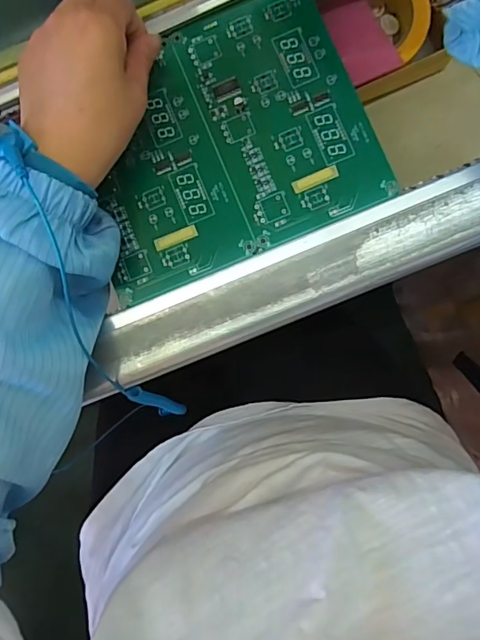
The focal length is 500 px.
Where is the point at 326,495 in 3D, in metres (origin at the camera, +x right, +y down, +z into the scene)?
(0.051, 0.105, 0.309)

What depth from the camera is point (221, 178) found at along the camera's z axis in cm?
34.2

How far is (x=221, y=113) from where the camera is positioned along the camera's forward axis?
1.131 ft

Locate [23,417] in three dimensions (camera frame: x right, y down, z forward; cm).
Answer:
(-12.6, 5.6, 28.5)

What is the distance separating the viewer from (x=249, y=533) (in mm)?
305

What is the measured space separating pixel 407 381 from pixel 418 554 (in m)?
0.91

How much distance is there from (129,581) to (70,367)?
0.414 feet

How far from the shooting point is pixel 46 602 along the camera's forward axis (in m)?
0.52

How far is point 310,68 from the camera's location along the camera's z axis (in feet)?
1.13

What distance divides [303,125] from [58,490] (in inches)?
17.92

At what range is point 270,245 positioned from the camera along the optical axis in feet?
1.11

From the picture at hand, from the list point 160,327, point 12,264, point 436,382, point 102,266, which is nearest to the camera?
point 12,264

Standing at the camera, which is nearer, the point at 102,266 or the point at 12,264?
the point at 12,264

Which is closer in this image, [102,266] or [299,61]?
[102,266]

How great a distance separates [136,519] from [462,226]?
35.8 centimetres

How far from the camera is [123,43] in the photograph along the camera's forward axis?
28.4cm

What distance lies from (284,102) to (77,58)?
0.14 m

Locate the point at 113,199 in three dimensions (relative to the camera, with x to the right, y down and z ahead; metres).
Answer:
(-0.091, -0.086, 0.346)

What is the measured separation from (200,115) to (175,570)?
293 mm

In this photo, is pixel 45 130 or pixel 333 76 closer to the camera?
pixel 45 130

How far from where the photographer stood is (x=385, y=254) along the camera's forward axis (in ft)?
1.07

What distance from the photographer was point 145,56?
0.32 meters

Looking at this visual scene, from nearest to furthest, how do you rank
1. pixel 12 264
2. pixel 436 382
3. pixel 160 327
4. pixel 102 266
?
pixel 12 264, pixel 102 266, pixel 160 327, pixel 436 382
